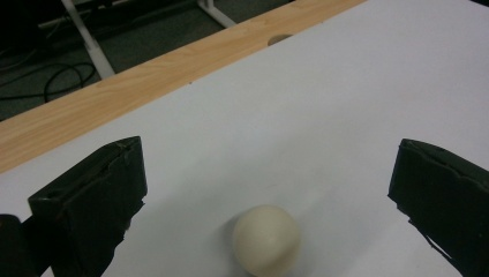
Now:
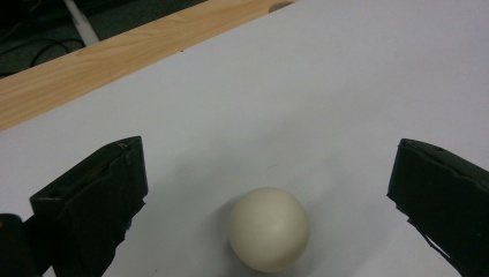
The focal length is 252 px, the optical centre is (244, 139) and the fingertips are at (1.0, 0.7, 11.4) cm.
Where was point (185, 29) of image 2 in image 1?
[192, 61]
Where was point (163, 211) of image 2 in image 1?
[170, 228]
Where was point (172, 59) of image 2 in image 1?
[182, 90]
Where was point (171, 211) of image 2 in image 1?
[178, 227]
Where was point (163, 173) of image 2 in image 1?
[169, 193]
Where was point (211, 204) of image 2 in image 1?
[216, 221]
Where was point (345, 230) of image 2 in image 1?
[336, 237]
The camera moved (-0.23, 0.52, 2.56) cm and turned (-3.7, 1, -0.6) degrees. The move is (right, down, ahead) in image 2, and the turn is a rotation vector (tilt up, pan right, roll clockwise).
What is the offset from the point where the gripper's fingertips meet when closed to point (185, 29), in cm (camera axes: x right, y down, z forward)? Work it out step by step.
Match in image 1: (192, 61)
Lens distortion: small
Corrected for the turn = (192, 61) rotated by (3.7, -1, 0.6) degrees = (187, 42)
Disparity in y = 42 - 29 = 13 px
Pixels from centre = 42 - 139 = -97 px
Depth = (focal length * move down - pixels from centre * move ahead) / disparity = (252 * 0.52 - (-97) * 2.56) / 13 = (131.04 - (-248.32)) / 13 = 379.36 / 13 = 29.2 cm
Right of the camera ≈ -7.0 cm
Down from the camera ≈ -12.8 cm
From the fingertips = (right, down, depth) - fingertips = (-7.0, -12.8, 29.2) - (1.0, 0.7, 11.4) = (-8.0, -13.5, 17.8) cm
Would closing now pinch that exact spot? no
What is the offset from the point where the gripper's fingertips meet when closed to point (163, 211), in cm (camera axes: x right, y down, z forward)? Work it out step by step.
Match in image 1: (170, 228)
Lens distortion: small
Corrected for the turn = (170, 228) rotated by (3.7, -1, 0.6) degrees = (166, 210)
Disparity in x = 166 - 163 = 3 px, too small to triangulate
Depth ≈ 14.9 cm
Right of the camera = (x - centre x) * depth / focal length = (163 - 244) * 14.9 / 252 = -4.8 cm
Down from the camera = (y - centre y) * depth / focal length = (211 - 139) * 14.9 / 252 = 4.3 cm
From the fingertips = (right, down, depth) - fingertips = (-4.8, 4.3, 14.9) - (1.0, 0.7, 11.4) = (-5.8, 3.6, 3.5) cm
Would closing now pinch that exact spot? no
